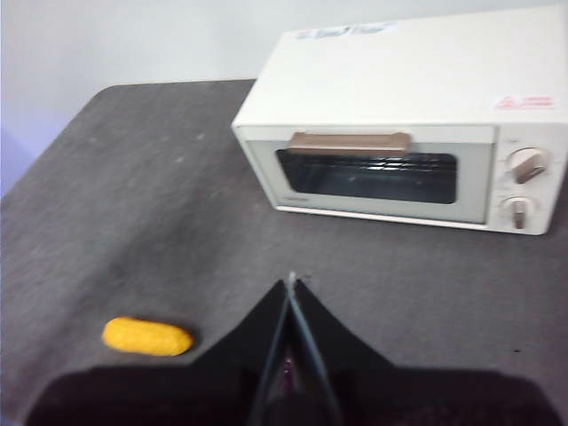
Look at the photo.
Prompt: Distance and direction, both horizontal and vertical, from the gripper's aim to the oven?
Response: right 11.8 centimetres / up 1.1 centimetres

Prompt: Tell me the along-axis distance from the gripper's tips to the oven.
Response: 30.4 centimetres

